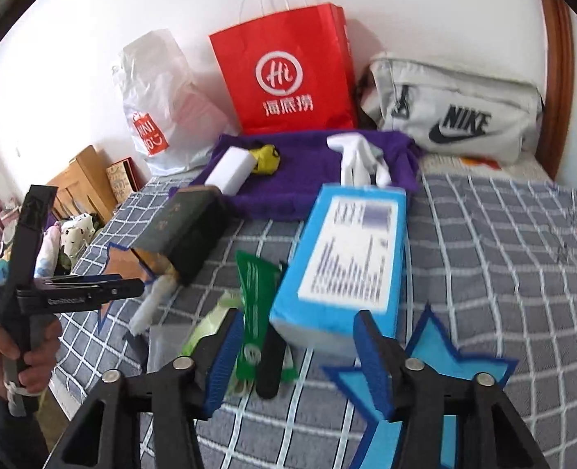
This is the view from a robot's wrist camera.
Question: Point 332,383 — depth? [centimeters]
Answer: 17.1 centimeters, roughly.

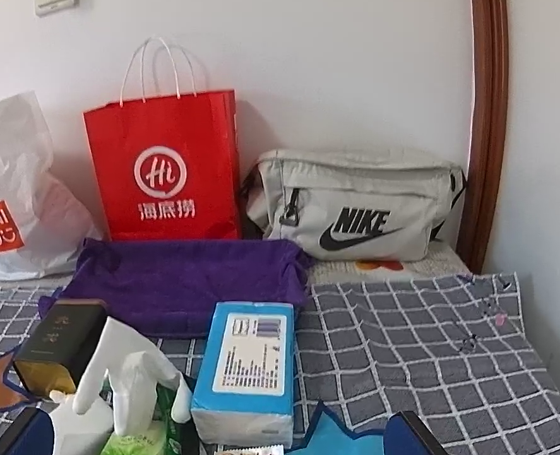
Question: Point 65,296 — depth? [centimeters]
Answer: 48.8 centimeters, roughly.

